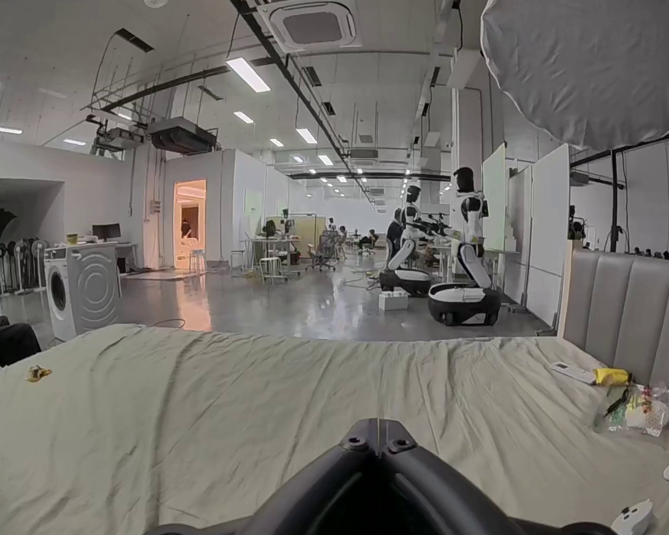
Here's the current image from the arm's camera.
* **the spot at pixel (468, 118) z-depth:** 5.3 m
* **range to the spot at pixel (196, 244):** 7.1 m
* **nearer item, the spot at pixel (602, 289) vs the spot at pixel (187, 181):** the spot at pixel (602, 289)
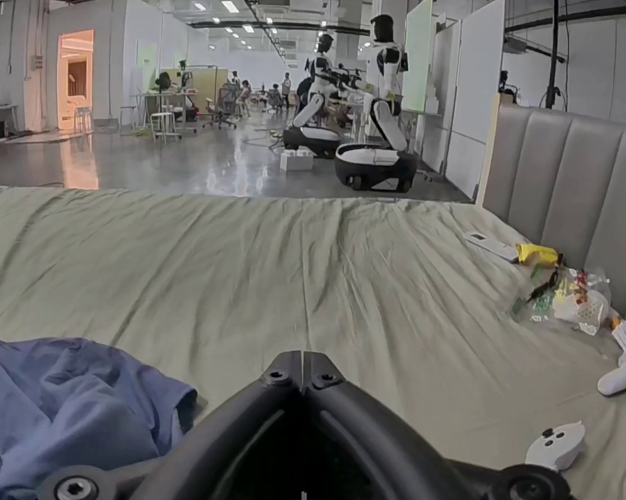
* **the spot at pixel (40, 239) z-depth:** 0.6 m
* **range to the spot at pixel (424, 289):** 0.5 m
* **nearer item, the spot at pixel (416, 65) vs the spot at pixel (455, 231):** the spot at pixel (455, 231)
